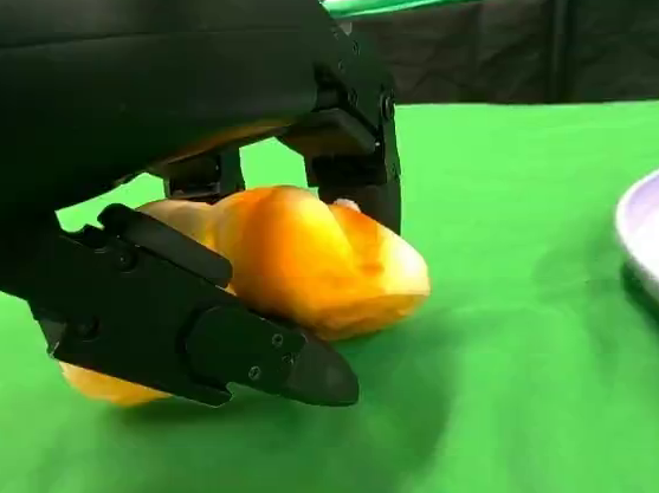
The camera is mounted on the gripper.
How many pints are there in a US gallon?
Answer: Eight pints
Note to self: check how much farther the spot at (553, 70) is from the camera than the spot at (23, 238). (in centimetres) Use a full sentence.
Answer: With the spot at (23, 238) set to zero depth, the spot at (553, 70) sits at 71.4 cm.
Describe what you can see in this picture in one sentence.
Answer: A black gripper is around a golden-brown, bread-like item above a bright green surface, with part of a pale, rounded dish at the right edge.
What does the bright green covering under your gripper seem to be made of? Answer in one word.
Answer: Fabric
So how far is the spot at (88, 99) from the bread seen at (295, 258), in centimetres? Use a full sentence.
Answer: The spot at (88, 99) and the bread seen at (295, 258) sit about 7.5 cm from each other.
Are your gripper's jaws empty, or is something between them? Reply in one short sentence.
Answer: Something is between the jaws.
